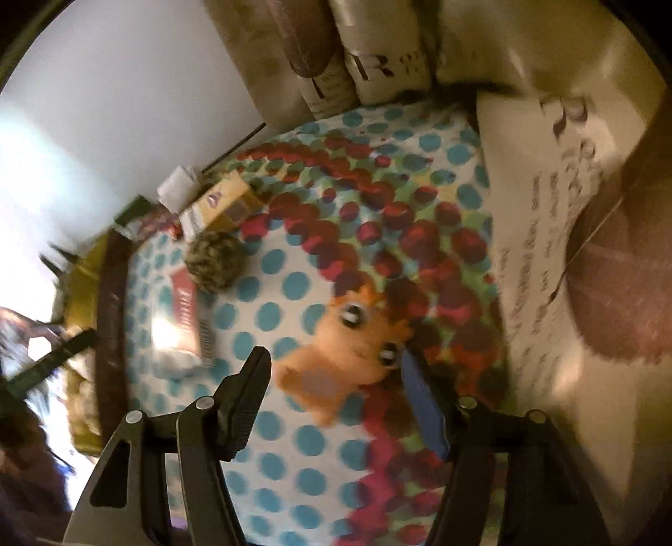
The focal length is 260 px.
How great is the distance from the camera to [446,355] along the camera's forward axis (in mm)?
152

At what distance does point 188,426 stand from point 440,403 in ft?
0.260

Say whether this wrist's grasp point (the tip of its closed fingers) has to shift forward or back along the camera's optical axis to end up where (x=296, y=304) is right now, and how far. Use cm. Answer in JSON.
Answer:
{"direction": "forward", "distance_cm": 6.8}

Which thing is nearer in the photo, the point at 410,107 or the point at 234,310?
the point at 234,310

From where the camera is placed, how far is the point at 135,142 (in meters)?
0.243

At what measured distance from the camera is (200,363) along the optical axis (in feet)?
0.602

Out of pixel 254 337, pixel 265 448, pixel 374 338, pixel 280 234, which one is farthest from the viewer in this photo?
pixel 280 234

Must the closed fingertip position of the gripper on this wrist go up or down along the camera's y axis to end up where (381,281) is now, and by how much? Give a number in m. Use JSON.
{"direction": "up", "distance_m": 0.038}

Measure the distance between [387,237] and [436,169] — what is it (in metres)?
0.086

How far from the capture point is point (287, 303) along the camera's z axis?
0.200 metres

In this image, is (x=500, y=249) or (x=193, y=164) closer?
(x=500, y=249)

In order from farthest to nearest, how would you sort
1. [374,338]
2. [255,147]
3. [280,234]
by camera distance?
[255,147]
[280,234]
[374,338]

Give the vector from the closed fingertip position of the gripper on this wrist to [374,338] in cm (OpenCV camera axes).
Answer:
(2.0, -0.7, 0.8)

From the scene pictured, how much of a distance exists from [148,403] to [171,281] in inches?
5.62

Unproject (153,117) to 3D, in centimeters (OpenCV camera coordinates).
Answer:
(-24.1, -21.9, 22.3)

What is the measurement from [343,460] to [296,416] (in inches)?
1.81

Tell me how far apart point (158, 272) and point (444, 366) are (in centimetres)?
32.4

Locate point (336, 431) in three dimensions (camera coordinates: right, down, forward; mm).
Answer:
(1, 100, 155)

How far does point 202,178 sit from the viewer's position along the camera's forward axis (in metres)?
0.283

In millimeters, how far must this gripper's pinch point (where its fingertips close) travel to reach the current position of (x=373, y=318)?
28

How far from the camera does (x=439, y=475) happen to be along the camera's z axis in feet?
0.405

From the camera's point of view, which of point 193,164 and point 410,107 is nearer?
point 410,107

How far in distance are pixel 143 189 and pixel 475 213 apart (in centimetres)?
46.3

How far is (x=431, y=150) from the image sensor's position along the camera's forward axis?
0.701 feet

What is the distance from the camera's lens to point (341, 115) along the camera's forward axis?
0.865 feet

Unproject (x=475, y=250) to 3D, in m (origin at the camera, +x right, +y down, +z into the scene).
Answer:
(0.104, -0.025, 0.171)

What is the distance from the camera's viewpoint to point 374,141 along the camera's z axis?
240mm
